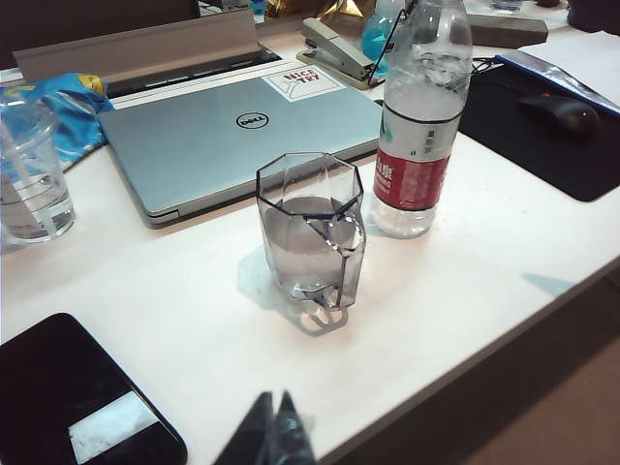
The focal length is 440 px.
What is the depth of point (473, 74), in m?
0.69
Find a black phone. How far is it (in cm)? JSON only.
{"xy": [72, 409], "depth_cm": 28.8}
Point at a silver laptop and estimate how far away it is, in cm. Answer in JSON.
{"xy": [190, 150], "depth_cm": 49.3}
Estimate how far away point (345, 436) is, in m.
0.29
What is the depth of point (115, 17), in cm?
67.7
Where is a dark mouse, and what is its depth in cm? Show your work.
Pixel: (573, 116)
Opposite edges: (534, 96), (597, 130)
Span in pixels = √((597 - 534)² + (130 - 96)²) = 72 px
Real span ≈ 9.2 cm
Depth = focal length · real span / span in pixels = 440 · 9.2 / 72 = 56.2 cm
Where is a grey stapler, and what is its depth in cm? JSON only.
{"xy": [330, 52], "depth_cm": 68.1}
